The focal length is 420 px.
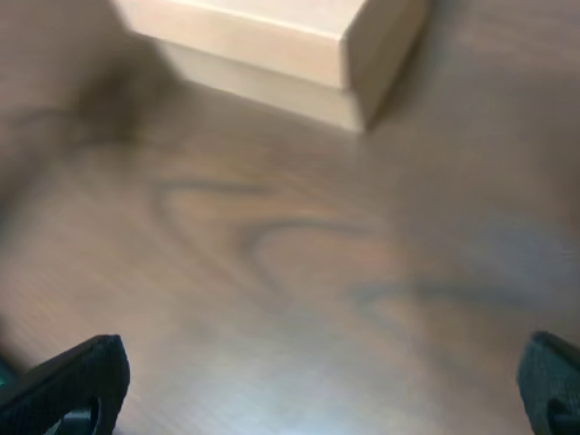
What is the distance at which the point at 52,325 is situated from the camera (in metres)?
0.33

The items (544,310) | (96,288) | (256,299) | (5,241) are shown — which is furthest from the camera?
(5,241)

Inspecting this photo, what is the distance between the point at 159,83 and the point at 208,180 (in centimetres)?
13.3

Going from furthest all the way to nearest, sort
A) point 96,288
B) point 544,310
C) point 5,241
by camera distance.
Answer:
1. point 5,241
2. point 96,288
3. point 544,310

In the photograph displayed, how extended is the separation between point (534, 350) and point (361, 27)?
0.716 ft

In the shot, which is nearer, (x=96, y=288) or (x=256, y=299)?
(x=256, y=299)

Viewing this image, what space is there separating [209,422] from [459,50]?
342 mm

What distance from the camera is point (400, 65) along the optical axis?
0.34m

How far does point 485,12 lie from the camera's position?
345 mm

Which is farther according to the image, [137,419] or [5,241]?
[5,241]

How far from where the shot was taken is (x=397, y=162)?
0.31 meters

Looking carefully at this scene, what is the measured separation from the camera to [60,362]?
0.08 meters

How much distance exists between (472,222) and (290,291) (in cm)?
13.5

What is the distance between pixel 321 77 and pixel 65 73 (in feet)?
1.06

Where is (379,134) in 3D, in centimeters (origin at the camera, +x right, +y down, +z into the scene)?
(7.1, -6.6, 32.4)

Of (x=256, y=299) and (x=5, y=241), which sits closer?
(x=256, y=299)

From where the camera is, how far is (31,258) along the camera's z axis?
366 mm

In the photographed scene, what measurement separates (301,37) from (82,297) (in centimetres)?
25.7

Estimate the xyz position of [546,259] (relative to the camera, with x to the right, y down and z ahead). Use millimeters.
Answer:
(165, 27, 254)

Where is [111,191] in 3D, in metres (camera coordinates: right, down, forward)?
(-0.155, -0.022, 0.372)

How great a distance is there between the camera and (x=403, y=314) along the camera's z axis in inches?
10.46

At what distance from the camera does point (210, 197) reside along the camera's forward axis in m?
0.34

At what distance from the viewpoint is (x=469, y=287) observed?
261 millimetres
